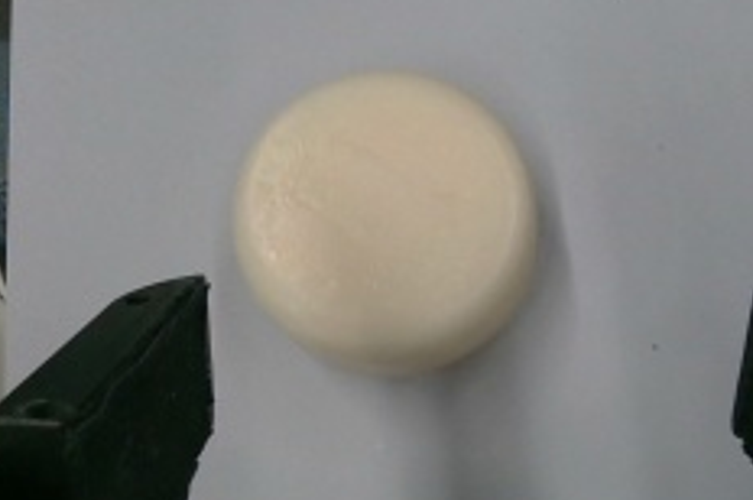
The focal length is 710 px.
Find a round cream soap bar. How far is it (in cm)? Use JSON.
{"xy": [384, 212], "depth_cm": 14.4}
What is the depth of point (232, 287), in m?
0.179
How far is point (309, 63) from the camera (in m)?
0.193
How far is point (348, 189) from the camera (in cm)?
14.5
